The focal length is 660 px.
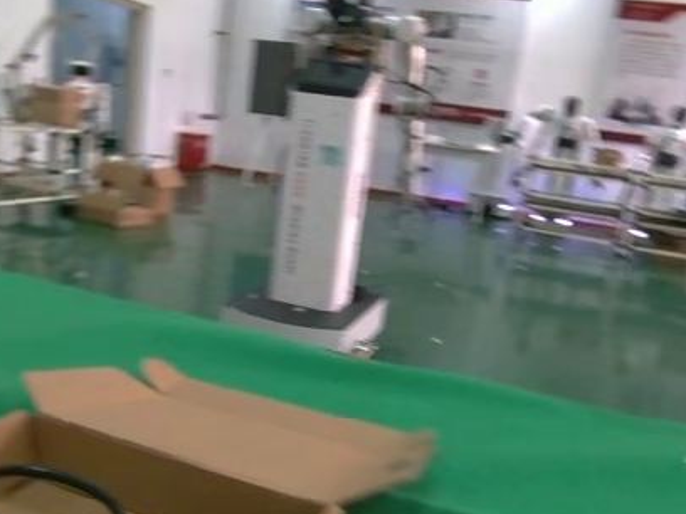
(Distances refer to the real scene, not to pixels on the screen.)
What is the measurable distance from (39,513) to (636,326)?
3.924 m

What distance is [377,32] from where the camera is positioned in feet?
8.044

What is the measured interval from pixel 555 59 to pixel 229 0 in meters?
3.325

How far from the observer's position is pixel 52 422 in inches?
18.21

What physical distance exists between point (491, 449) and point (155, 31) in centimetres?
649.7

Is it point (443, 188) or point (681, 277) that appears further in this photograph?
point (443, 188)

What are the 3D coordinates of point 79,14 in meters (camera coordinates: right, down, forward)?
(-2.193, -2.023, 5.548)

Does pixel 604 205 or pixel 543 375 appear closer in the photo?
pixel 543 375

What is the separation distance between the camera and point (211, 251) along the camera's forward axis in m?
4.461

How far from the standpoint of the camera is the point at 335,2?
2472 millimetres

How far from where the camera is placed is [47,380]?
0.524 metres

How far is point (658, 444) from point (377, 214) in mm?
5516

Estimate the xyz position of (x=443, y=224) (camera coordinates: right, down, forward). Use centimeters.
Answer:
(91.5, -29.6, 606.5)

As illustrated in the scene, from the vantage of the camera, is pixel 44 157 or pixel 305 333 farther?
pixel 44 157

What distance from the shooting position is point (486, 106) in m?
6.305

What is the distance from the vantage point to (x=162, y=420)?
1.805ft

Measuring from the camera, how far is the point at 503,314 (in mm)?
3763

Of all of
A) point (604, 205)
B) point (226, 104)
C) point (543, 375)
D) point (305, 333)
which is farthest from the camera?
point (226, 104)

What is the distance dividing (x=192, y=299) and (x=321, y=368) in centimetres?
288.2

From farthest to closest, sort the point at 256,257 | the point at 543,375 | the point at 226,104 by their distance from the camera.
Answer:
the point at 226,104 → the point at 256,257 → the point at 543,375

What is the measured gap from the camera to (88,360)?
694 mm

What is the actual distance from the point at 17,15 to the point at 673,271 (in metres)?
5.522

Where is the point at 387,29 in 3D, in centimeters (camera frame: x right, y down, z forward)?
(16.3, -83.3, 245.2)
